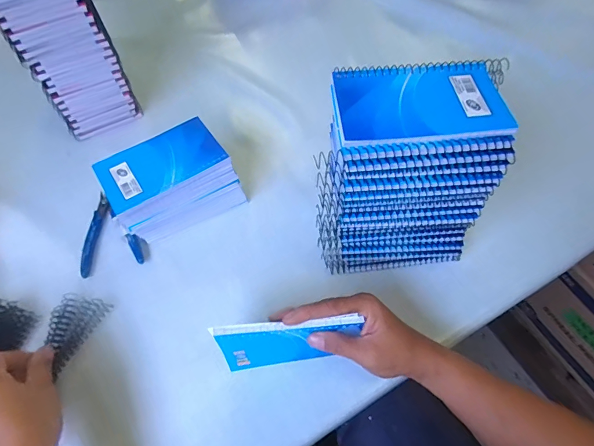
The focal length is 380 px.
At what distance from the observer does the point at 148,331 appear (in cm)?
40.8

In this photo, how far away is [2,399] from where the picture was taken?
29.5 centimetres

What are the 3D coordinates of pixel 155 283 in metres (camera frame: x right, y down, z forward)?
(-0.163, 0.069, 0.437)

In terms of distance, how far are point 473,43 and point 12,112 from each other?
77.8 centimetres

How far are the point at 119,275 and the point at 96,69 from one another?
0.876 ft

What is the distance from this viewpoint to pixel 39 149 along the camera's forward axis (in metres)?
0.555

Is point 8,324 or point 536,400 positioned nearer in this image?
point 536,400

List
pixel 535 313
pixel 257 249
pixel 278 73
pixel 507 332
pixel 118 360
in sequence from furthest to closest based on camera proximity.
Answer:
pixel 507 332, pixel 535 313, pixel 278 73, pixel 257 249, pixel 118 360

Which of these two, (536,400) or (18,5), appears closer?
(536,400)

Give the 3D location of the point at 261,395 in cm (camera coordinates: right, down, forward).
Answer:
(-3.5, 16.9, 37.2)

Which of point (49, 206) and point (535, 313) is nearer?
point (49, 206)

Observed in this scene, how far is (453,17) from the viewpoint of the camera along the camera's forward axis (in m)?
0.684

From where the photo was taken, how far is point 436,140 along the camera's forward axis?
0.944 feet

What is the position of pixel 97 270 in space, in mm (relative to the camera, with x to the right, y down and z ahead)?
(-233, 55, 441)

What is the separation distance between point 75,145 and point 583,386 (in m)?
1.214

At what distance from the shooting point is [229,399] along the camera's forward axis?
0.371 m

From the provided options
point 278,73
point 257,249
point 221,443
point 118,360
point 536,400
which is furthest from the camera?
point 278,73

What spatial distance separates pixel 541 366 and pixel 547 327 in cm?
16.2

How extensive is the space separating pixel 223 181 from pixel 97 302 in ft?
0.636

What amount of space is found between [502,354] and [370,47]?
0.962 m

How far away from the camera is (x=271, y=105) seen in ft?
1.970

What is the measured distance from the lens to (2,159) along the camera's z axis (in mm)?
547

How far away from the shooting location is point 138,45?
2.178 feet
